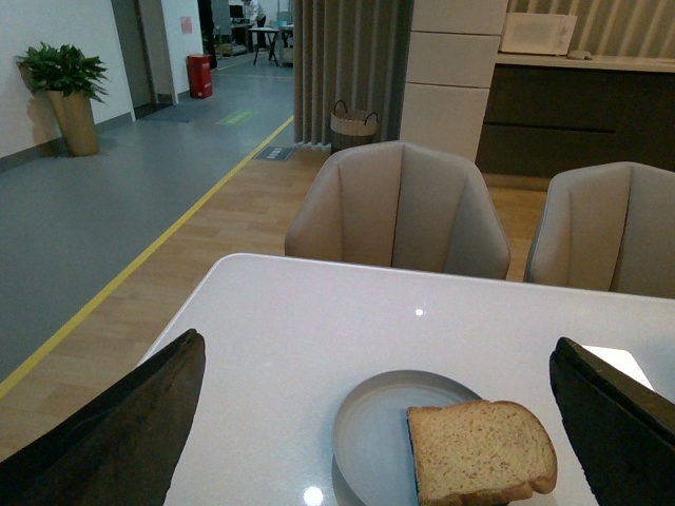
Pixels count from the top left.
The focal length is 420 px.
Looking at this photo, is point x=647, y=208 or the plate farther from where the picture was taken?
Point x=647, y=208
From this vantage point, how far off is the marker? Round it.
No marker in this image
